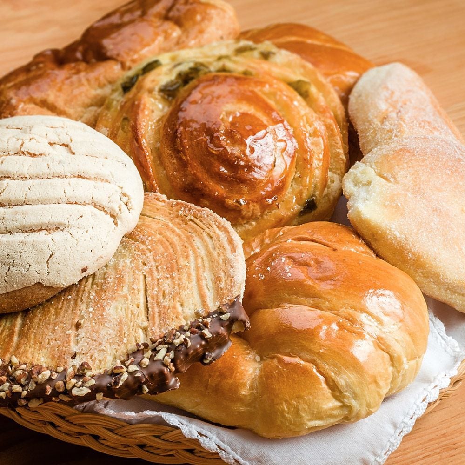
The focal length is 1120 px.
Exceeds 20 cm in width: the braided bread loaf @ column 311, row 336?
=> no
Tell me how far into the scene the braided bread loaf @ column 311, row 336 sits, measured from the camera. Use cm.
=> 45.7 cm
